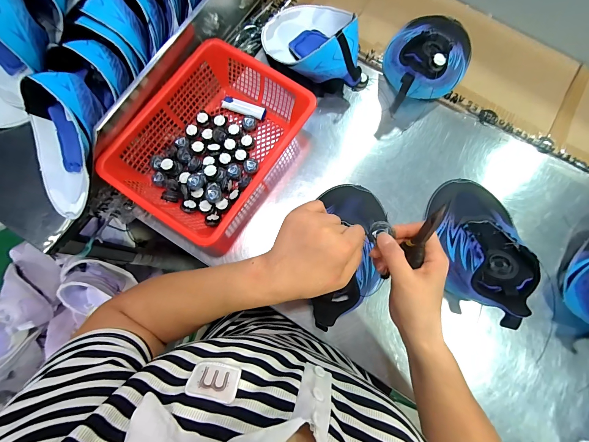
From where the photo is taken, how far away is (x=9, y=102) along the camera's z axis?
19.53 inches

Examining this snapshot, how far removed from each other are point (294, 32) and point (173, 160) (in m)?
0.351

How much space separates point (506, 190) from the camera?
1.577 ft

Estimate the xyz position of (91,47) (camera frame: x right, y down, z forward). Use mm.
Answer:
(-312, -267, 414)

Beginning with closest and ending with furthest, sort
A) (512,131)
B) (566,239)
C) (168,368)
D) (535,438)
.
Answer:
(168,368), (535,438), (566,239), (512,131)

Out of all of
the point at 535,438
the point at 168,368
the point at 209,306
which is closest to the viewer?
the point at 168,368

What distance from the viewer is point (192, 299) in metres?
0.306

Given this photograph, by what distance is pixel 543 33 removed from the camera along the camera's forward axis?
1.935ft

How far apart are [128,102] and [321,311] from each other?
0.439m

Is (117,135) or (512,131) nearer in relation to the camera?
(117,135)

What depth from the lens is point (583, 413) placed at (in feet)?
1.299

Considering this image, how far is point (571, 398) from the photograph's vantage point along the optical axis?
400 mm

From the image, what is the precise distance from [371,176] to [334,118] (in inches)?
5.35

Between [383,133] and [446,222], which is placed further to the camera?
[383,133]

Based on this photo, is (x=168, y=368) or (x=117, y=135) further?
(x=117, y=135)

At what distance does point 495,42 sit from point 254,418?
2.434 ft

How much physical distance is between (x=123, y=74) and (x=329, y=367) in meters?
0.523

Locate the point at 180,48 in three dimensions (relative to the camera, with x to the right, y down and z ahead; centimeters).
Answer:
(-19.3, -29.2, 45.5)

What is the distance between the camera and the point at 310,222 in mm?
279

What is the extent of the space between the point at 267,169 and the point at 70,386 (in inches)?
12.63

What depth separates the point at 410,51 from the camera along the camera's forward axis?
1.557ft

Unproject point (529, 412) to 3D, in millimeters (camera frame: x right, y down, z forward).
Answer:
(346, 282, 397)

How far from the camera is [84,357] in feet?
0.763
